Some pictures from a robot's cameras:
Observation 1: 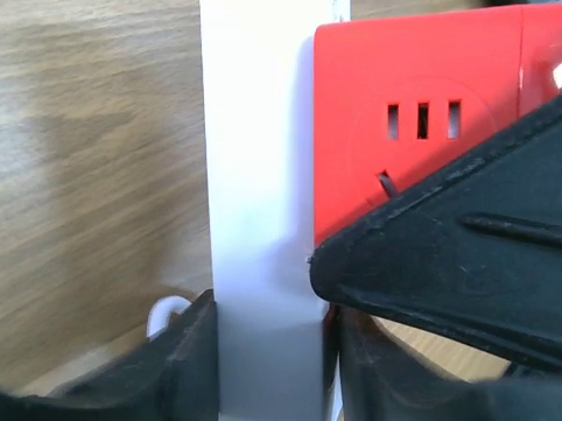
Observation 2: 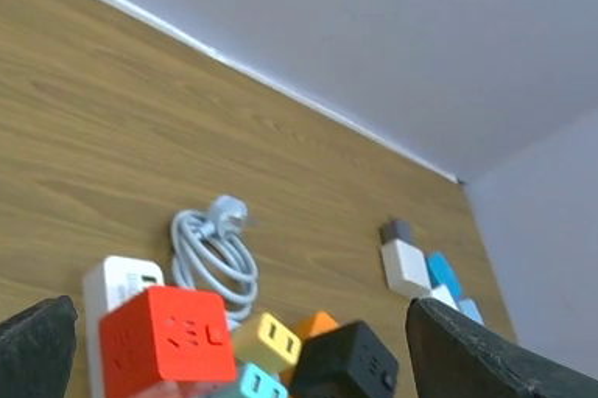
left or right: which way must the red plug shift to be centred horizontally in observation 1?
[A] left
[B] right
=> A
